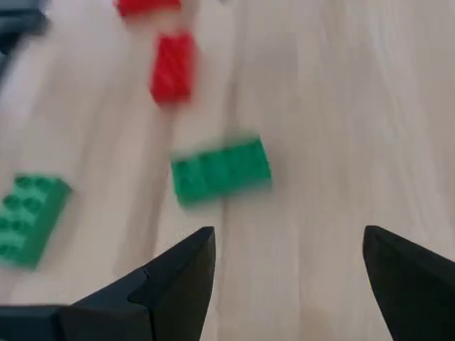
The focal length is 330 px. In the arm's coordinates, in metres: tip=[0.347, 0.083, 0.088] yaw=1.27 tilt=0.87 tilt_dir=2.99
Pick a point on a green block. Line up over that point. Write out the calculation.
Green block: at (11, 246)
Going straight down, the gripper lands at: (300, 291)
Error right in the image ≈ -0.180 m
Error up in the image ≈ 0.026 m
Image right, in the arm's axes = (cos(yaw), sin(yaw)) = (cos(1.27), sin(1.27)) = (0.296, 0.955)
Image up, in the arm's axes = (-sin(yaw), cos(yaw)) = (-0.955, 0.296)
Move = error right × image right + error up × image up = -0.180 × (0.296, 0.955) + 0.026 × (-0.955, 0.296) = (-0.078, -0.164) m
Goal = tip + move = (0.347, 0.083) + (-0.078, -0.164) = (0.269, -0.081) m
Distance to move = √((-0.078)² + (-0.164)²) = 0.182 m
Lined up to begin with (within 0.02 m)? 0.182 ≥ 0.02, so no
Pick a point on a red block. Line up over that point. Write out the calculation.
Red block: at (173, 74)
Going straight down, the gripper lands at: (300, 291)
Error right in the image ≈ -0.091 m
Error up in the image ≈ 0.164 m
Image right, in the arm's axes = (cos(yaw), sin(yaw)) = (cos(1.27), sin(1.27)) = (0.296, 0.955)
Image up, in the arm's axes = (-sin(yaw), cos(yaw)) = (-0.955, 0.296)
Move = error right × image right + error up × image up = -0.091 × (0.296, 0.955) + 0.164 × (-0.955, 0.296) = (-0.184, -0.038) m
Goal = tip + move = (0.347, 0.083) + (-0.184, -0.038) = (0.163, 0.045) m
Distance to move = √((-0.184)² + (-0.038)²) = 0.188 m
Lined up to begin with (within 0.02 m)? 0.188 ≥ 0.02, so no
